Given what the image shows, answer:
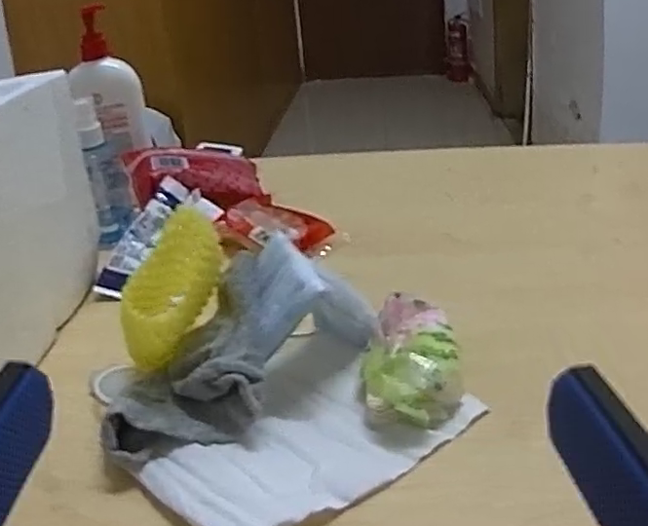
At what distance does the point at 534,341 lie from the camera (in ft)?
1.112

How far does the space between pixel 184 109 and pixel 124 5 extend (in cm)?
39.0

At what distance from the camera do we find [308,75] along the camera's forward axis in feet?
13.706

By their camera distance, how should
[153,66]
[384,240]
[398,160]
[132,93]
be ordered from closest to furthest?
[384,240], [132,93], [398,160], [153,66]

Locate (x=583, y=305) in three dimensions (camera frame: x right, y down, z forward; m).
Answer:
(0.168, 0.030, 0.362)

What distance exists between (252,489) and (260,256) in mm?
119

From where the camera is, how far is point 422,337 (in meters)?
0.306

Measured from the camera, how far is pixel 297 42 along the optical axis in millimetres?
3961

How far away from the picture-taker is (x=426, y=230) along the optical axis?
0.474 metres

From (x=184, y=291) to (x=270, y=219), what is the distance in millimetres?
194

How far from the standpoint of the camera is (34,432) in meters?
0.100

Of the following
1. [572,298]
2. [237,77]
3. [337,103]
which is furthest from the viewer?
[337,103]

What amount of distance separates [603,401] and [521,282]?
311mm

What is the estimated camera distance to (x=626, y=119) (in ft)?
5.078

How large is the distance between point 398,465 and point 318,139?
9.400 feet

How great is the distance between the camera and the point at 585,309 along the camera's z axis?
1.180 feet

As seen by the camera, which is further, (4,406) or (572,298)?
(572,298)

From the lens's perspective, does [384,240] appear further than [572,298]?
Yes

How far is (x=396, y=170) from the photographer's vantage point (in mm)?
590

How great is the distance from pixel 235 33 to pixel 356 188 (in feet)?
6.877

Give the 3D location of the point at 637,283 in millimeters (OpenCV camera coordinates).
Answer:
(217, 19, 374)

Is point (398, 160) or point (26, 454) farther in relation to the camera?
point (398, 160)

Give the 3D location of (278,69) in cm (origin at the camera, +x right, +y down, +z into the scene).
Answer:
(-25.8, -109.8, 327.3)
